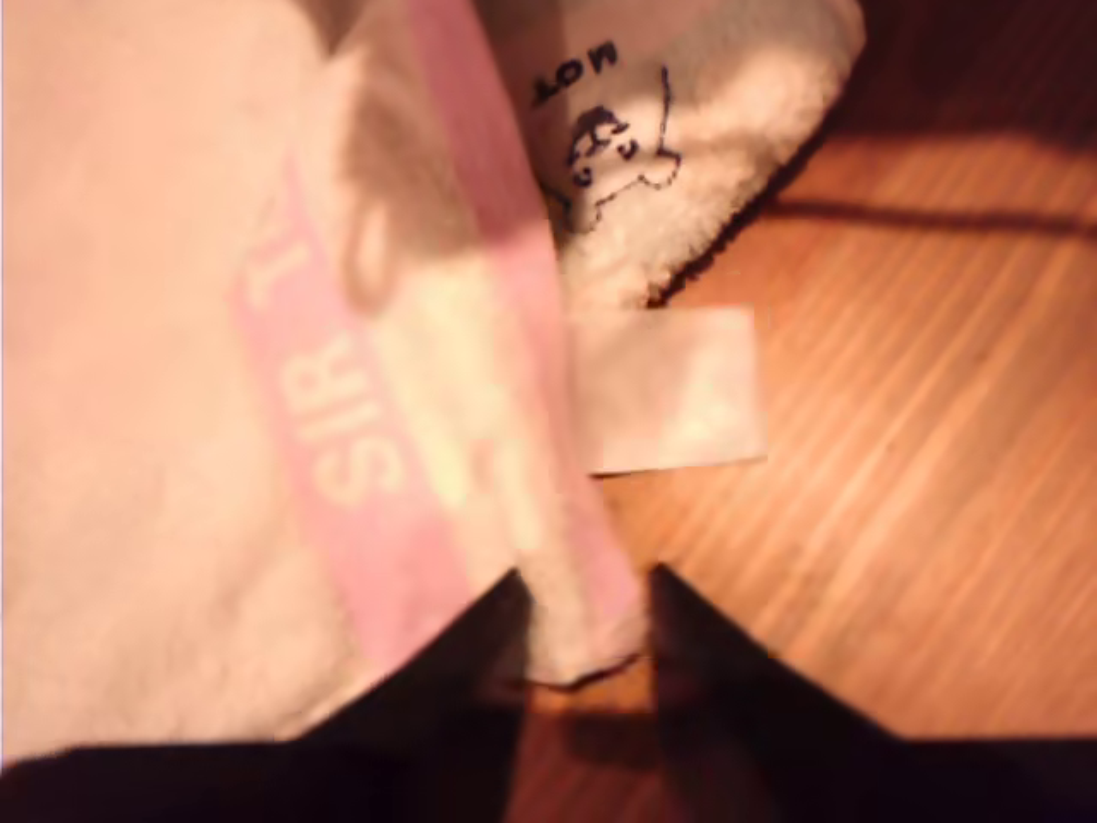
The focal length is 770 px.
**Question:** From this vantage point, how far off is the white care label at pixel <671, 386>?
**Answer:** 14.2 centimetres.

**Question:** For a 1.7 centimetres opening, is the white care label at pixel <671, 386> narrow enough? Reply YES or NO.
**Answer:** NO.

